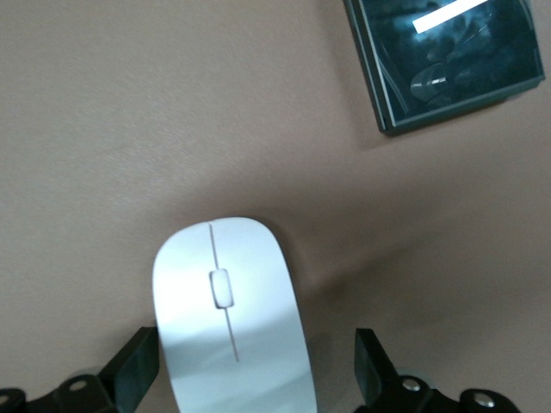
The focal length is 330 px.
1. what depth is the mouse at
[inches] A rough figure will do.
about 5 inches
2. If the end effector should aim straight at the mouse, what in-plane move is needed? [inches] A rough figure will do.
left: 0 inches, up: 1 inch
